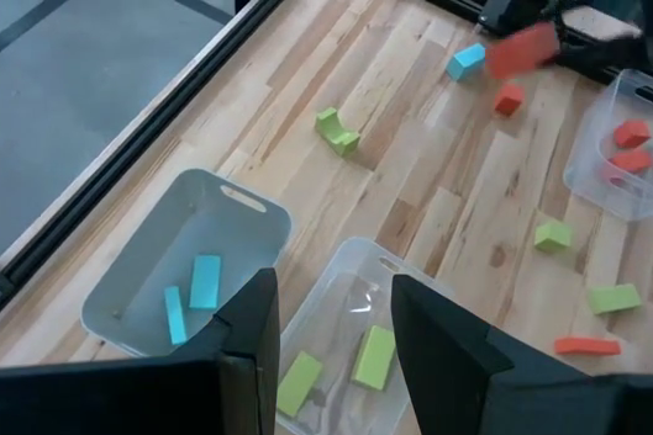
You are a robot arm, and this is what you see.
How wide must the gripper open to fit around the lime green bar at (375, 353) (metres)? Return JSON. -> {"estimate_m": 0.034}
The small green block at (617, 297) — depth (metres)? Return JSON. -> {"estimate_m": 0.507}
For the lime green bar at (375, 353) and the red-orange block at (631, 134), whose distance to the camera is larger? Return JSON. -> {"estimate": "red-orange block"}
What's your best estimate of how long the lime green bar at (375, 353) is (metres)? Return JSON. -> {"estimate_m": 0.061}
